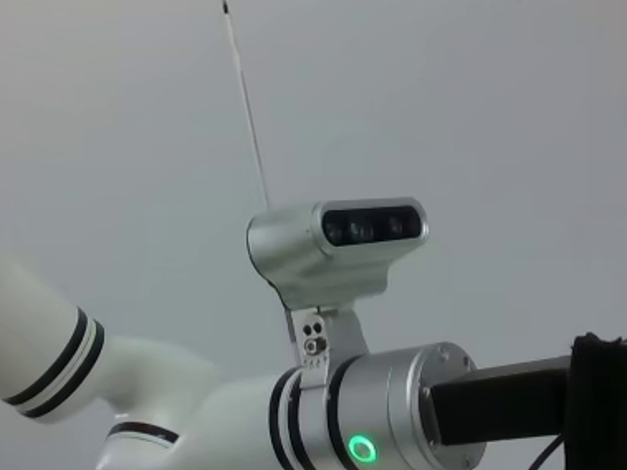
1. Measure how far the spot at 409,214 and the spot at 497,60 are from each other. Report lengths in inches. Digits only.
14.6
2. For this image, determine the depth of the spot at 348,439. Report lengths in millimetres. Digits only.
472
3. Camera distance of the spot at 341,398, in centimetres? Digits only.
47.9
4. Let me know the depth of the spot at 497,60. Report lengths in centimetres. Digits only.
84.3
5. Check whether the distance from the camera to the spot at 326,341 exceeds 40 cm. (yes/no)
Yes.
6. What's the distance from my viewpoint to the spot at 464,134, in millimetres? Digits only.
838
